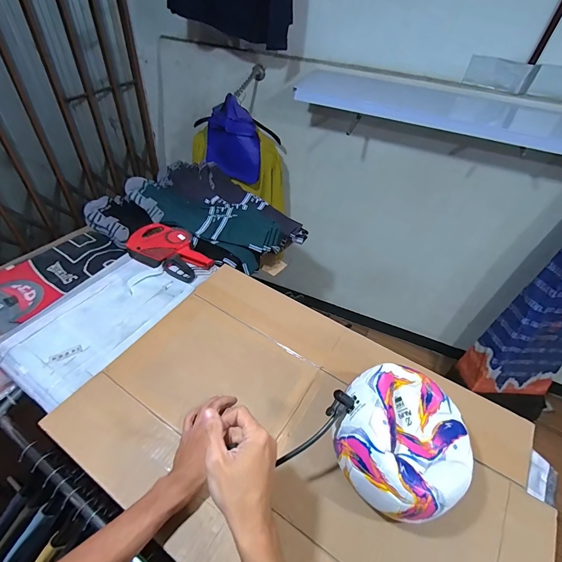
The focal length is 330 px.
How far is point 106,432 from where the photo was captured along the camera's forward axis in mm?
589

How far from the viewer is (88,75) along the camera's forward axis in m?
1.810

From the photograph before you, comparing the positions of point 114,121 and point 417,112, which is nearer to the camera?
point 417,112

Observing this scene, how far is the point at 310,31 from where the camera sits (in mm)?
1527

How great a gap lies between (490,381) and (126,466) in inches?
61.88

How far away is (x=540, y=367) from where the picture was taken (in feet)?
5.131

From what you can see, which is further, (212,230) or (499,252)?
(499,252)

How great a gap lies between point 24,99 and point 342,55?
5.314 ft

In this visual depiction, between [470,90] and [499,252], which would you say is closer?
[470,90]

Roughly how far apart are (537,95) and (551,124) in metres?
0.130

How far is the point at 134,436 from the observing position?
23.14 inches

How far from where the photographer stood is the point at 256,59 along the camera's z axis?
1.641m

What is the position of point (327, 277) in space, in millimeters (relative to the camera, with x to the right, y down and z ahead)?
(291, -23, 2090)

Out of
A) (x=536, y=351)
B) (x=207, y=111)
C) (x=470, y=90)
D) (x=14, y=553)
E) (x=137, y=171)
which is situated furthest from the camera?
(x=137, y=171)

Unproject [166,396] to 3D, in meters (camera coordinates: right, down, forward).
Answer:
(-0.216, 0.218, 0.627)

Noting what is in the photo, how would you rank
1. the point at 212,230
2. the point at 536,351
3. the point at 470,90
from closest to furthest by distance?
1. the point at 212,230
2. the point at 470,90
3. the point at 536,351

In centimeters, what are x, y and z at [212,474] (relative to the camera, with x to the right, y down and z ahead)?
(-7.4, 20.9, 35.8)

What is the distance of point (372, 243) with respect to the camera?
192.3cm

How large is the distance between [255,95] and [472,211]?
120.9cm

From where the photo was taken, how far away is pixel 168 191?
1.196 metres

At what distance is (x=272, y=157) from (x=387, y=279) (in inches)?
37.83

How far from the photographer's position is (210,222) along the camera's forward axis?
1.097 m

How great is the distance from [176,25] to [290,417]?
6.521ft
